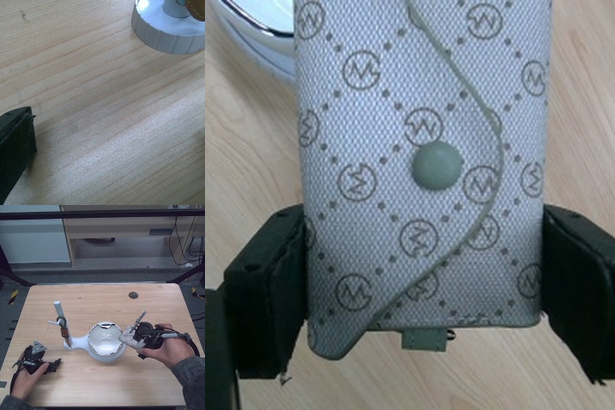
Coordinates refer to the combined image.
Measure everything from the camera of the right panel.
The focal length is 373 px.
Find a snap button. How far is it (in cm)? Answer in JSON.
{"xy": [424, 161], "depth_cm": 8.0}
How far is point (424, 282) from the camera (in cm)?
8.5
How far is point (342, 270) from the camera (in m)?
0.084
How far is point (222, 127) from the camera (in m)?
0.218
